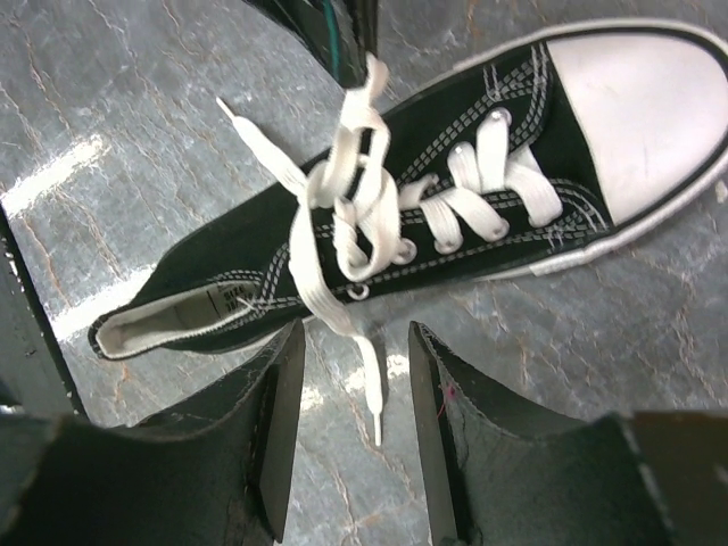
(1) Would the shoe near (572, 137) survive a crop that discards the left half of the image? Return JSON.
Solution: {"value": "yes"}
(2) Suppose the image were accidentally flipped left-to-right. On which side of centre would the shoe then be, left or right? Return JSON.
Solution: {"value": "left"}
